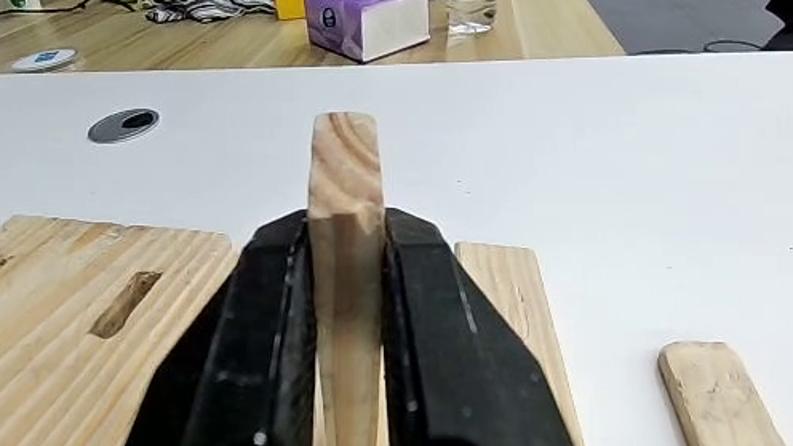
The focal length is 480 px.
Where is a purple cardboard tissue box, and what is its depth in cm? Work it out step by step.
Location: (358, 23)
Edges: (307, 27), (427, 7)
Span in pixels = √((427 − 307)² + (27 − 7)²) = 122 px
Physical span ≈ 13.4 cm
Depth = focal length × physical span ÷ span in pixels = 480 × 13.4 ÷ 122 = 52.7 cm
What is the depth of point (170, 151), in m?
0.343
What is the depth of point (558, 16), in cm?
54.5
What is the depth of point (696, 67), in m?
0.358
